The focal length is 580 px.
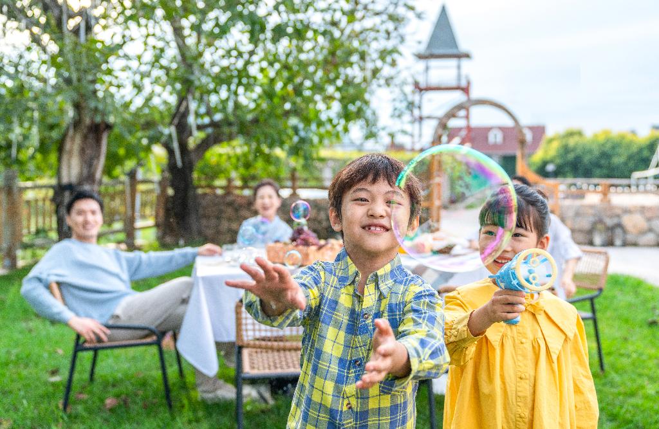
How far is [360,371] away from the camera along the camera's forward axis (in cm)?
142

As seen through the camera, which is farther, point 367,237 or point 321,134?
point 321,134

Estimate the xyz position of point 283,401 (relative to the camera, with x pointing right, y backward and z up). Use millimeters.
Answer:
(-296, -3729, -1205)

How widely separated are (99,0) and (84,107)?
1.23 metres

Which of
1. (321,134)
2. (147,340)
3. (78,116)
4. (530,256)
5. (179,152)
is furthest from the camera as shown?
(179,152)

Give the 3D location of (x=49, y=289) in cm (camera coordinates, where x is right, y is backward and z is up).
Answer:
(-167, -345, -45)

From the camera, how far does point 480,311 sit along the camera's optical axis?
154cm

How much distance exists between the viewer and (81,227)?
3.63 meters

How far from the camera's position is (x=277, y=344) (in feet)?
9.83

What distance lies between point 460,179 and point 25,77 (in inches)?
229

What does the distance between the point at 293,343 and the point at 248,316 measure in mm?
283

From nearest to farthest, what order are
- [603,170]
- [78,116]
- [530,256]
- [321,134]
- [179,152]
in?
[530,256] < [78,116] < [321,134] < [179,152] < [603,170]

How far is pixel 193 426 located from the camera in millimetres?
3406

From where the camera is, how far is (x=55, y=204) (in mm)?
7555

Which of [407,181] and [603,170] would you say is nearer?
[407,181]

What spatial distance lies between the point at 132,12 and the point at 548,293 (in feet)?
18.5

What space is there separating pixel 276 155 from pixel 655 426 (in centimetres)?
731

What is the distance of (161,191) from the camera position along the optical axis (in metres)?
11.5

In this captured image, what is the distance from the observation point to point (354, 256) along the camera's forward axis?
152 centimetres

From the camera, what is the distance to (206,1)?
6094 mm

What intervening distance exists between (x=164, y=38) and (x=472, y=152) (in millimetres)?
5908

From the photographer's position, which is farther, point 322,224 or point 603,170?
point 603,170

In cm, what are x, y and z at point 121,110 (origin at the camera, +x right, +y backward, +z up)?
(-232, -646, 116)
